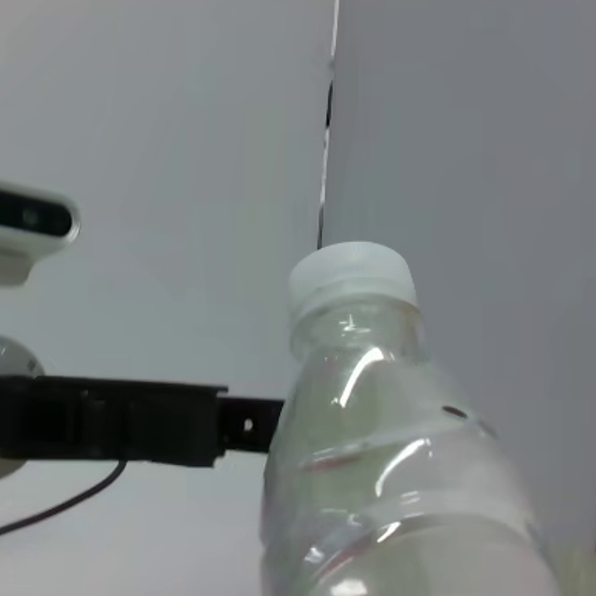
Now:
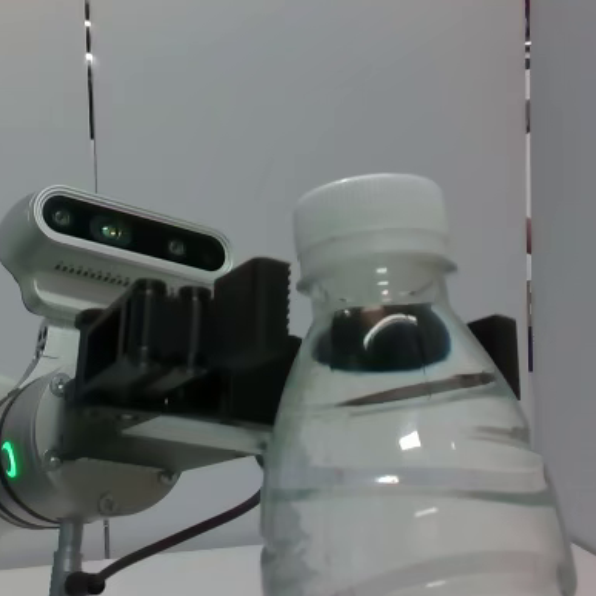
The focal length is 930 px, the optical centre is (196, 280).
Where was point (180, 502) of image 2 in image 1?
hidden
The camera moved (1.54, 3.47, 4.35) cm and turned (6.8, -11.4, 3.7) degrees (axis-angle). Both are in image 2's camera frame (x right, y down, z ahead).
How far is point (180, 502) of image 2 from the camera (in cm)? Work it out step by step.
In image 1: hidden, so can't triangulate
Estimated depth: about 84.5 cm
